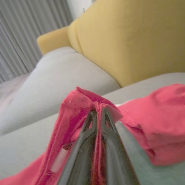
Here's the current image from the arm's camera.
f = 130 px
the spot at (142, 21) depth from viewpoint	41.3 centimetres
the red garment @ (180, 123) z-depth	15.0 centimetres
the spot at (164, 108) camera distance	18.4 centimetres
